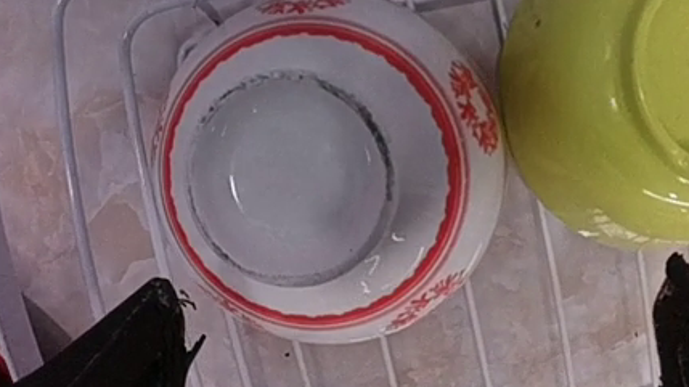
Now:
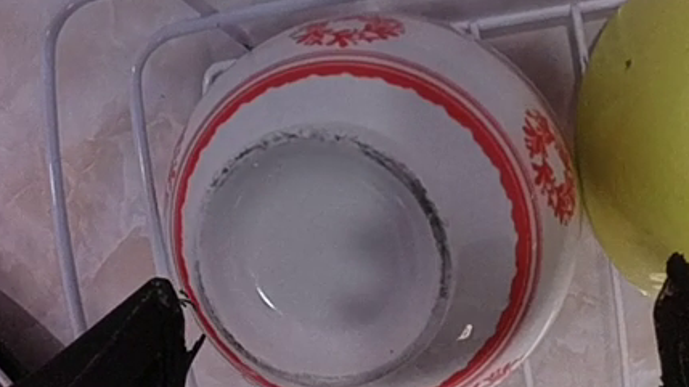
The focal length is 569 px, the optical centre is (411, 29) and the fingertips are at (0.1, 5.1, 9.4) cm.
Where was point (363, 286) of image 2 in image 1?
[324, 197]
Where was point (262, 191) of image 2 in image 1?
[242, 123]
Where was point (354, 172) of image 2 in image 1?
[314, 103]
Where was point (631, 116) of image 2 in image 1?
[542, 66]
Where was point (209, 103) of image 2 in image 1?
[190, 65]
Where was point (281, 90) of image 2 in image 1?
[252, 49]
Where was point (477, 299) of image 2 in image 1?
[418, 210]
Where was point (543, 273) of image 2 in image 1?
[472, 192]
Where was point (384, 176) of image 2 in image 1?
[339, 105]
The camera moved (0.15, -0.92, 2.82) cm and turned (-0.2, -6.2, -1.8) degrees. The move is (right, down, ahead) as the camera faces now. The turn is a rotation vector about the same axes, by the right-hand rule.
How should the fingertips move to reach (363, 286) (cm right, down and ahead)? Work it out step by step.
In image 1: (324, 197)
Lens distortion: too large to triangulate
Depth ≈ 9.2 cm
Right of the camera ≈ -0.8 cm
Down from the camera ≈ 4.5 cm
Offset = (right, down, depth) − fingertips = (-0.8, 4.5, 9.2) − (0.1, 5.1, 9.4) = (-0.9, -0.6, -0.2) cm
Would closing now pinch that exact spot? yes
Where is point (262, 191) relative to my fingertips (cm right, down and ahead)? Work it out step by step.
In image 1: (242, 123)
Lens distortion: small
With the camera's turn undone = (242, 123) rotated by (0.2, 6.2, 1.8) degrees = (304, 114)
Disparity in y = 114 − 191 = -77 px
Pixels from centre = 114 − 29 = 85 px
Depth = (focal length × move down − pixels from centre × move ahead) ÷ disparity = (569 × (-0.92) − 85 × 2.82) ÷ (-77) = (-523.48 − 239.7) ÷ (-77) = -763.18 ÷ (-77) = 9.9 cm
Right of the camera ≈ -2.7 cm
Down from the camera ≈ 3.0 cm
Offset = (right, down, depth) − fingertips = (-2.7, 3.0, 9.9) − (0.1, 5.1, 9.4) = (-2.8, -2.1, 0.5) cm
Would closing now pinch that exact spot? maybe
